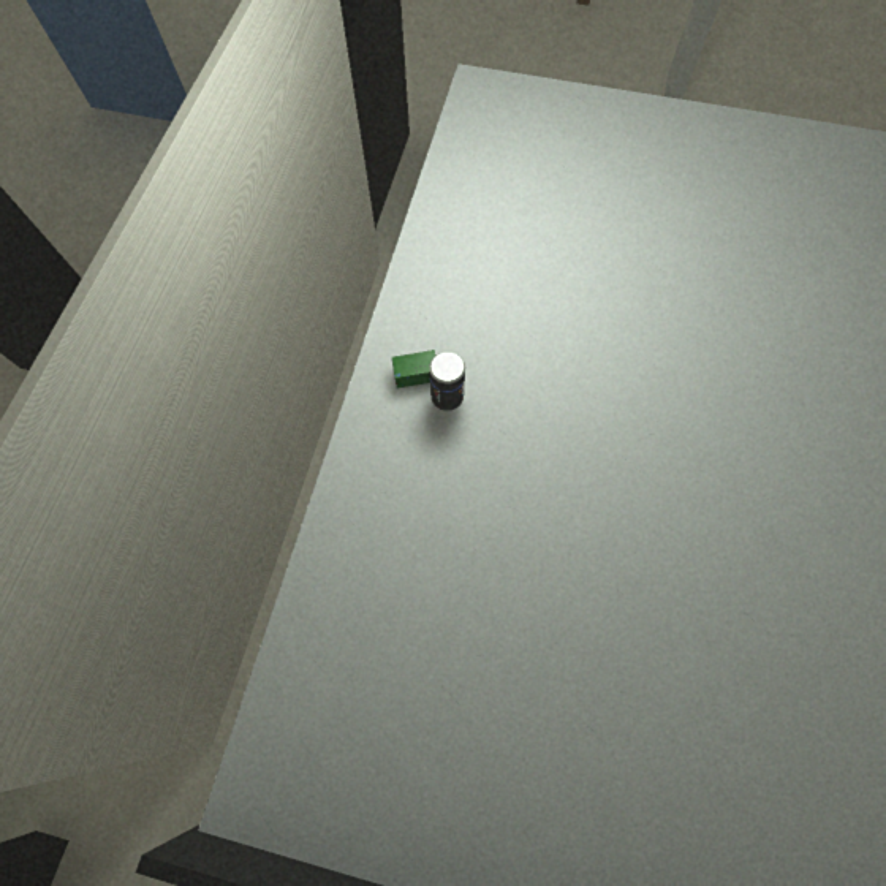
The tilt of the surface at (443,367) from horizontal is 0 degrees.
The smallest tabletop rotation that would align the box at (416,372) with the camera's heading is 80 degrees.
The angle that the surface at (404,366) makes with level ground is 0 degrees.
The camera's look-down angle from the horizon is 67 degrees.
